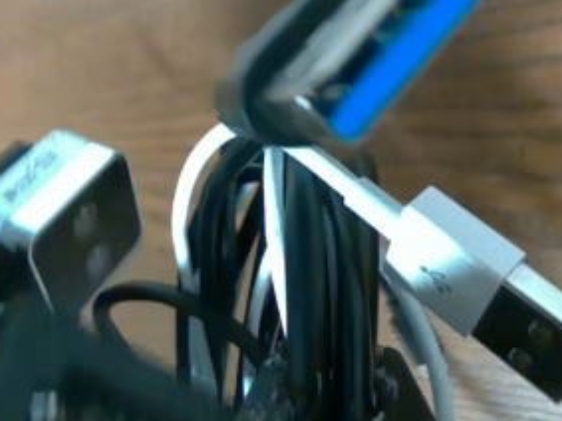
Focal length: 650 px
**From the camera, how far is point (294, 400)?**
Around 8.4 centimeters.

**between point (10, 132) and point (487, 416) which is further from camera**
Point (10, 132).

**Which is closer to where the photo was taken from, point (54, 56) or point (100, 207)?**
Point (100, 207).

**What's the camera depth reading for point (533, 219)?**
Around 21.5 centimeters.

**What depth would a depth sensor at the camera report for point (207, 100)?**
Around 33.6 centimeters.

